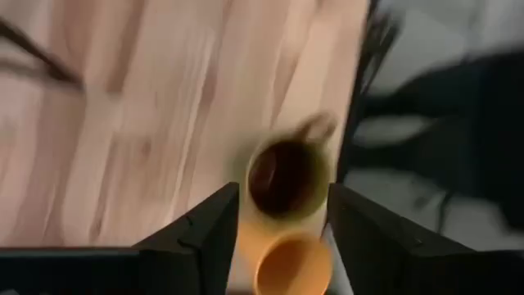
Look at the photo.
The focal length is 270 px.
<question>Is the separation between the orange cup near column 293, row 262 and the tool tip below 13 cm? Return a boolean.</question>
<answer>False</answer>
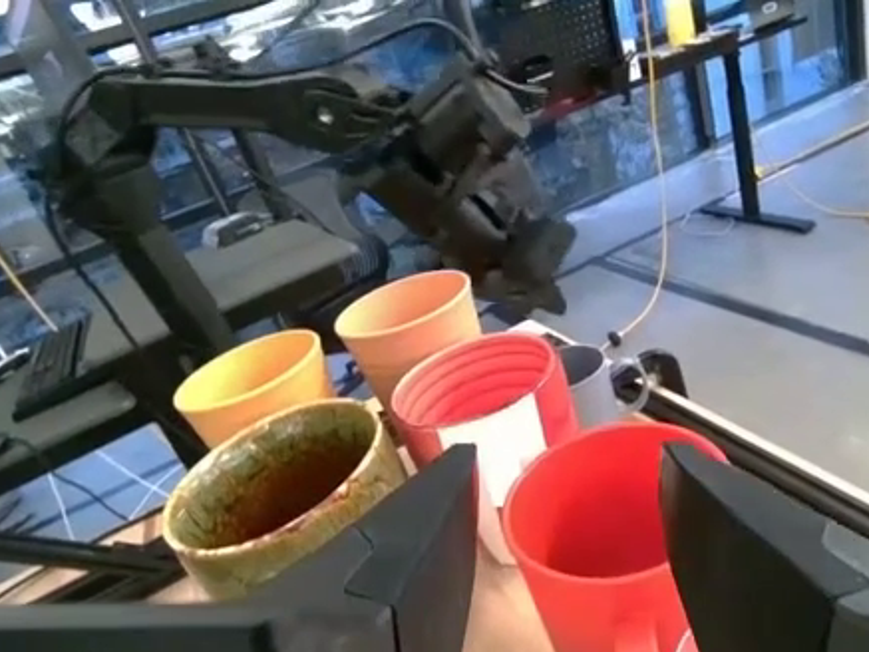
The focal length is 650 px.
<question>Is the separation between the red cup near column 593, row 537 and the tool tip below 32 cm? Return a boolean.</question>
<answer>True</answer>
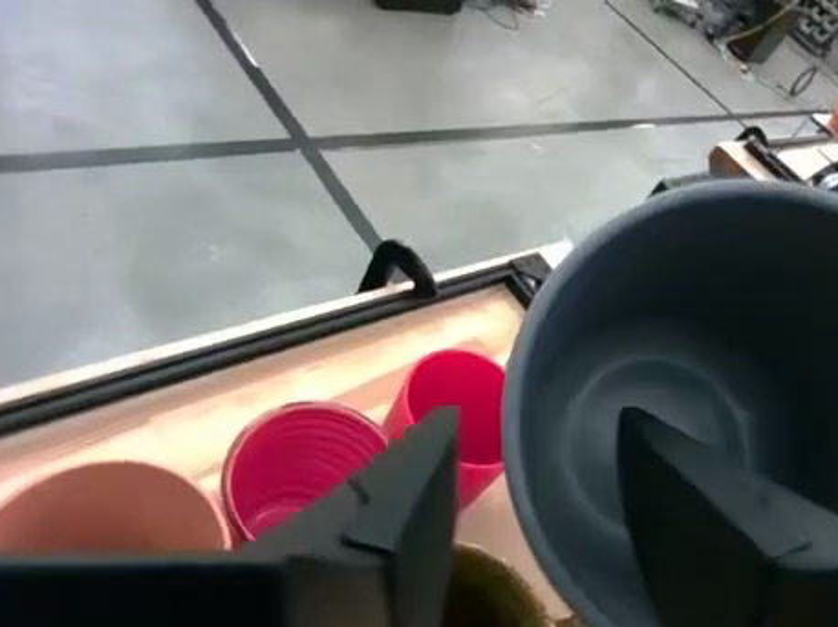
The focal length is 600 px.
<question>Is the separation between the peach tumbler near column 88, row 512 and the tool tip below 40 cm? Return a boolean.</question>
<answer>True</answer>
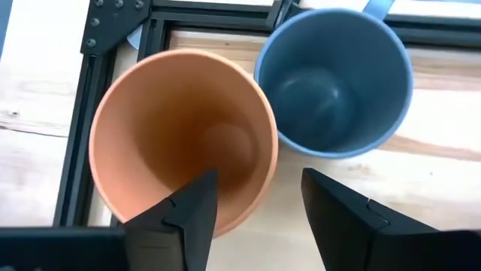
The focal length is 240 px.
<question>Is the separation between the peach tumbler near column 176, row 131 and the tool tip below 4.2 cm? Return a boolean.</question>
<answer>False</answer>
